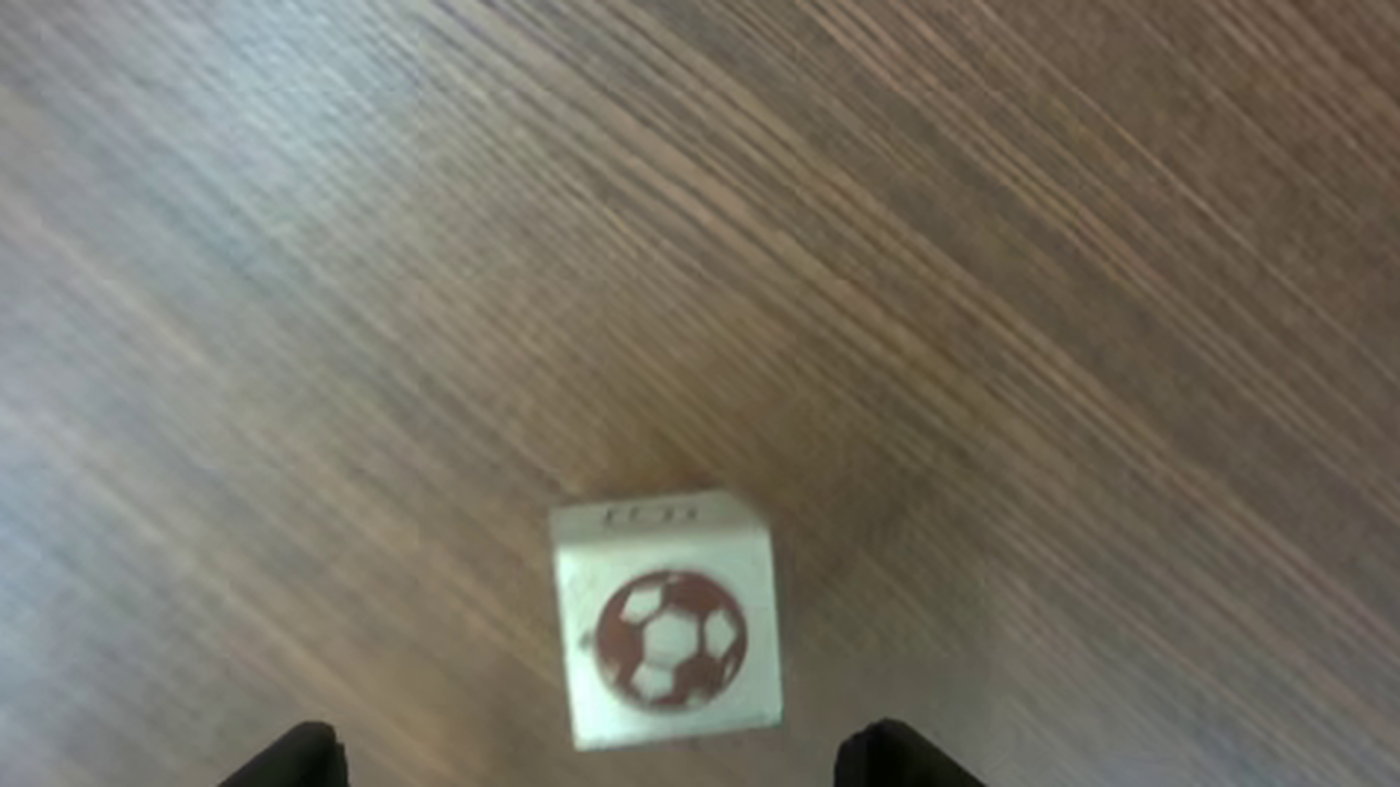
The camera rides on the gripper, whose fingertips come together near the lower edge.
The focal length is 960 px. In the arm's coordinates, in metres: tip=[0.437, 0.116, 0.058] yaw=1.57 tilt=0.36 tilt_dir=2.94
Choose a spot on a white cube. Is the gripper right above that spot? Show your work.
White cube: pixel (661, 561)
Where the gripper would land: (582, 655)
Gap right in the picture ≈ 0.011 m
Gap up in the picture ≈ 0.013 m
Picture right, in the arm's axes = (cos(yaw), sin(yaw)) = (cos(1.57), sin(1.57)) = (0.001, 1.000)
Picture up, in the arm's axes = (-sin(yaw), cos(yaw)) = (-1.000, 0.001)
Move = gap right × picture right + gap up × picture up = 0.011 × (0.001, 1.000) + 0.013 × (-1.000, 0.001) = (-0.013, 0.011) m
Target = tip + move = (0.437, 0.116) + (-0.013, 0.011) = (0.424, 0.127) m
Length of the move = √((-0.013)² + 0.011²) = 0.017 m
Lined up (within 0.02 m)? 0.017 < 0.02, so yes
